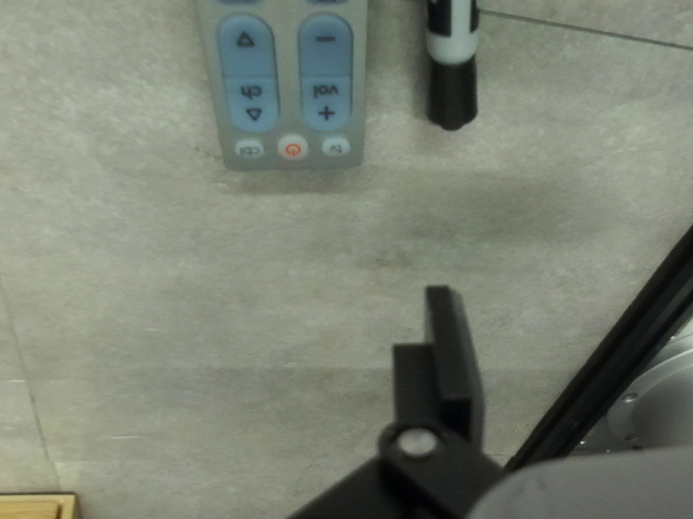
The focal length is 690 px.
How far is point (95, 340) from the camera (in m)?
0.325
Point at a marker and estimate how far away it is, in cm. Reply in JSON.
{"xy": [456, 20], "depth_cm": 20.4}
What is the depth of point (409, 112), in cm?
24.7
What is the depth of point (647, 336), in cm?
36.0
